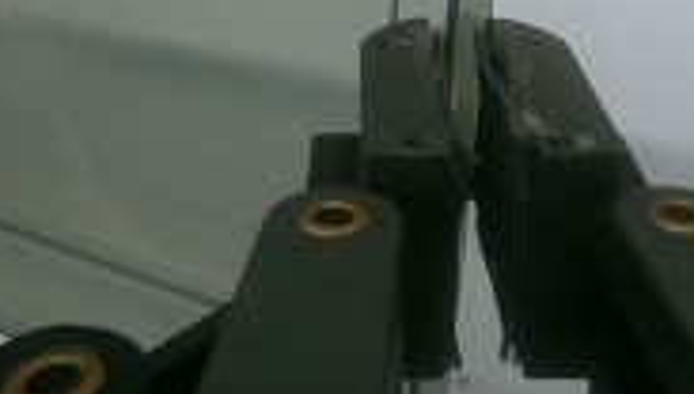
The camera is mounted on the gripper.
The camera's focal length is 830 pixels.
Q: What's the camera depth reading for the point at 434,187? Roughly is fine.
A: roughly 8cm
Q: Estimate the real-world distance between the point at 138,376 and the point at 513,62. Roughly is fine.
A: roughly 6cm
Q: Not the pixel distance, the real one: how far is the point at 692,153 from the point at 612,187? Roughly is fine.
A: roughly 10cm
Q: Determine whether the point at 513,62 or the point at 692,153 is closer to the camera.
A: the point at 513,62
